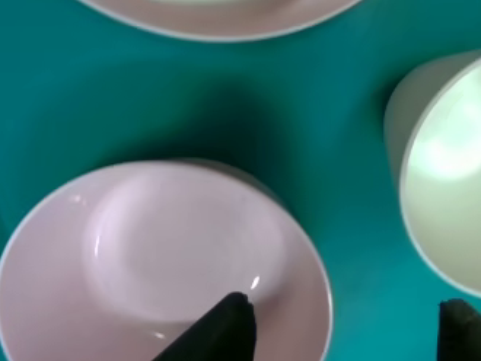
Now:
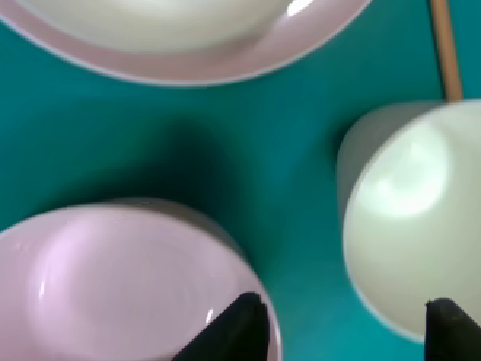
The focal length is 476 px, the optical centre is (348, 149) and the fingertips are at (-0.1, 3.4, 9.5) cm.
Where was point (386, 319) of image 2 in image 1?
[448, 276]
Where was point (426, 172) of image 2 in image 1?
[476, 129]
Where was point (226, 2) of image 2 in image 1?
out of view
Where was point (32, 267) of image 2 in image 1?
[88, 223]
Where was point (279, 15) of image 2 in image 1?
out of view
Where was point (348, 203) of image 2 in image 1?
[402, 162]
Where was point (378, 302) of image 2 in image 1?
[437, 260]
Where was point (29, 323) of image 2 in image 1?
[86, 278]
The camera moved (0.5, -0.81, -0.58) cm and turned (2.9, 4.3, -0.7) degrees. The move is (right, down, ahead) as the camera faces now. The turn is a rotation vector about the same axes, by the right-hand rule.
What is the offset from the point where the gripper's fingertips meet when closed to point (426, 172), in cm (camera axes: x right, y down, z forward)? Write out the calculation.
Match in image 1: (476, 129)
Lens distortion: small
With the camera's turn undone = (476, 129) rotated by (-2.9, -4.3, 0.7) degrees = (438, 155)
Parallax in y = 155 - 172 = -17 px
Pixels from centre = 155 - 149 = 6 px
Depth = (focal length × move down - pixels from centre × move ahead) / parallax = (476 × (-0.81) - 6 × (-0.58)) / (-17) = (-385.56 - (-3.48)) / (-17) = -382.08 / (-17) = 22.5 cm
Right of the camera = (x - centre x) × depth / focal length = (426 - 348) × 22.5 / 476 = 3.7 cm
Down from the camera = (y - centre y) × depth / focal length = (172 - 149) × 22.5 / 476 = 1.1 cm
From the fingertips = (right, down, depth) - fingertips = (3.7, 1.1, 22.5) - (-0.1, 3.4, 9.5) = (3.8, -2.3, 13.0) cm
If I closed now, would that point be between the fingertips? no
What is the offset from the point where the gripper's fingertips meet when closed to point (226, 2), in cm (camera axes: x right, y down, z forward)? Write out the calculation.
Match in image 1: out of view, so can't triangulate
Estimated depth ≈ 18.7 cm
Right of the camera = (x - centre x) × depth / focal length = (226 - 348) × 18.7 / 476 = -4.8 cm
Down from the camera = (y - centre y) × depth / focal length = (2 - 149) × 18.7 / 476 = -5.8 cm
From the fingertips = (right, down, depth) - fingertips = (-4.8, -5.8, 18.7) - (-0.1, 3.4, 9.5) = (-4.7, -9.2, 9.2) cm
If I closed now, would that point be between the fingertips? no
